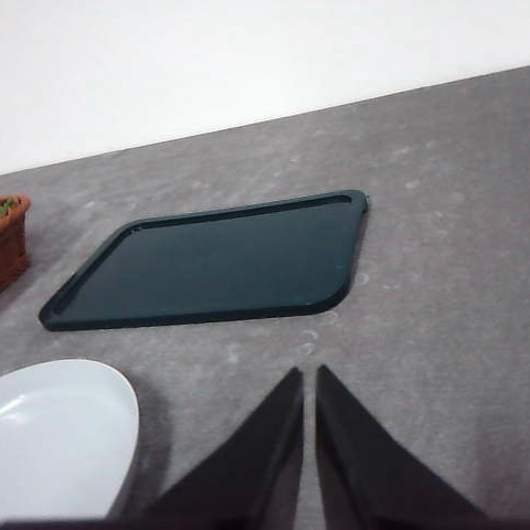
| distance, fingertips to the white plate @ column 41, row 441 | 248mm |
